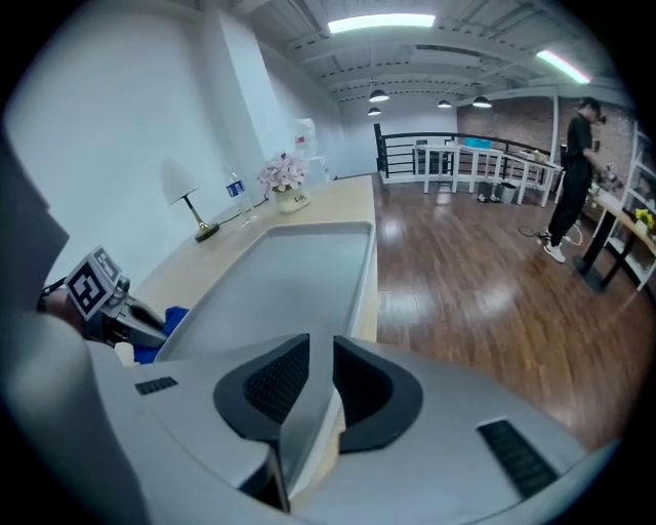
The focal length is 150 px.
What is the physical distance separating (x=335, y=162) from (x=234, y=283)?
14.526ft

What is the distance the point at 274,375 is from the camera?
0.067 metres

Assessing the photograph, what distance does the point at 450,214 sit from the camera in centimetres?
160.8

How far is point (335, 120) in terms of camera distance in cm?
359.7

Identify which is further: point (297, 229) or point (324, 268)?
point (297, 229)

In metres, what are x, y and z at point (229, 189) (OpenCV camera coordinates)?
(-0.342, -0.255, 0.475)

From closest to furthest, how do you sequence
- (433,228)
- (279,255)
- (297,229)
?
(279,255), (297,229), (433,228)

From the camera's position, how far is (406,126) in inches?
133.24

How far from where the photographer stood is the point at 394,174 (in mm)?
2928

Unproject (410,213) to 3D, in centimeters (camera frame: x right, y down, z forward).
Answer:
(112.3, -60.5, 182.0)

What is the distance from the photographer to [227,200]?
102.7 cm

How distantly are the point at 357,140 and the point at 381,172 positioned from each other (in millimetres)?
1464

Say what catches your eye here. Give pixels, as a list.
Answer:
- person (575,175)

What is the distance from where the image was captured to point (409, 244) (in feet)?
4.536

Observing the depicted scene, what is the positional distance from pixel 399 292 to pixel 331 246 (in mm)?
946

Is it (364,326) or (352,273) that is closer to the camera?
(364,326)

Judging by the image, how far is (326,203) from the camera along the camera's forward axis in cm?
51.5

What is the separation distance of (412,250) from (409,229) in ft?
1.268
